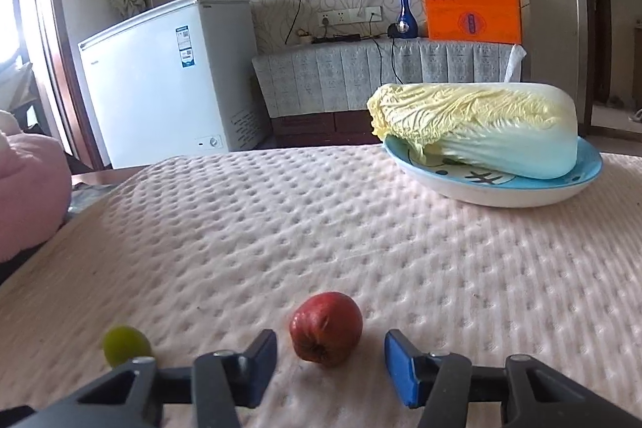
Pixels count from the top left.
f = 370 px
the red fruit at <325, 327> aperture needed: 31 mm
the red fruit at <325, 327> distance from viewpoint: 156 mm
the red fruit at <325, 327> distance from the green fruit at <124, 342>: 105 mm
